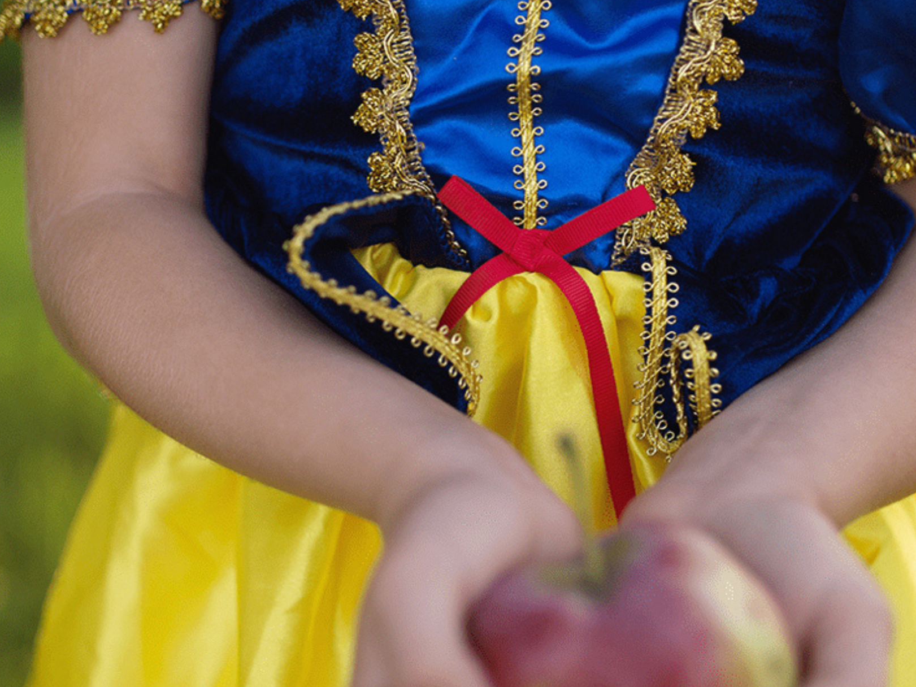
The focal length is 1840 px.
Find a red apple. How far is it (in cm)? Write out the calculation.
Position in the image: (639, 658)
Endpoints: (470, 631), (793, 681)
Size in the image = √((793 - 470)² + (681 - 631)²) = 327 px
Real size ≈ 7.4 cm
Depth = focal length × real size / size in the image = 1840 × 7.4 / 327 = 41.6 cm
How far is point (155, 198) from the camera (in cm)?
54.5
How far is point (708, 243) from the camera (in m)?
0.560
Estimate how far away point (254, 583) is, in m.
0.567
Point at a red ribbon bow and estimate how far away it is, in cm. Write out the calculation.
Position in the image: (573, 288)
Endpoints: (459, 178), (635, 492)
Size in the image = √((635 - 459)² + (492 - 178)²) = 360 px
Real size ≈ 10.8 cm
Depth = focal length × real size / size in the image = 1840 × 10.8 / 360 = 55.2 cm
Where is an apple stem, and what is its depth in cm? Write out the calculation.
Position in the image: (583, 509)
Endpoints: (565, 433), (599, 585)
Size in the image = √((599 - 565)² + (585 - 433)²) = 156 px
Real size ≈ 3.8 cm
Depth = focal length × real size / size in the image = 1840 × 3.8 / 156 = 44.8 cm
